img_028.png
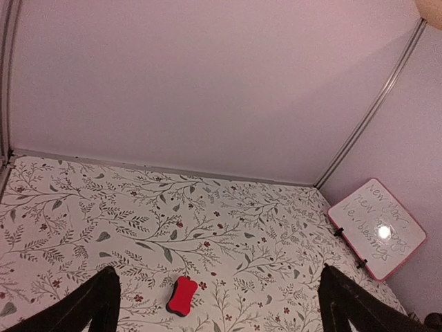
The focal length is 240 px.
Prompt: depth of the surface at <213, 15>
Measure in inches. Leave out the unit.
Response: 17.3

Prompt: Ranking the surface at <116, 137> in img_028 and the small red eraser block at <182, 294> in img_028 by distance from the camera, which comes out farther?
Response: surface at <116, 137> in img_028

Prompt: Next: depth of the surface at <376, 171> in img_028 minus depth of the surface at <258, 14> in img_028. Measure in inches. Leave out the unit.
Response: 14.2

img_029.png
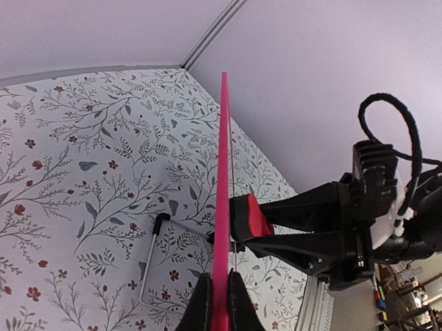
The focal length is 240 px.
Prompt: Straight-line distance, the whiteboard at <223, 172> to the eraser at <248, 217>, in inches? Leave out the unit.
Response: 2.2

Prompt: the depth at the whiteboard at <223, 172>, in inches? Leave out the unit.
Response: 5.4

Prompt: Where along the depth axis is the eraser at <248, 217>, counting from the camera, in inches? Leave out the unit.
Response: 6.9

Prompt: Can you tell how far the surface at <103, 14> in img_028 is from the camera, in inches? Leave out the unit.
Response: 14.0

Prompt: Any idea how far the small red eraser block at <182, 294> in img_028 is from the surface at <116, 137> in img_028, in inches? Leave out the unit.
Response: 15.4

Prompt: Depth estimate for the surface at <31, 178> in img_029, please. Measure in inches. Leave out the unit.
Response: 9.8

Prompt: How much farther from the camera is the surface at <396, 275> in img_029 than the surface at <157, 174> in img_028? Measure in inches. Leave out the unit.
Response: 6.0

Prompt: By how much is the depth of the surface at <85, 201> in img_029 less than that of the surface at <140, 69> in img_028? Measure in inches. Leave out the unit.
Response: 6.7

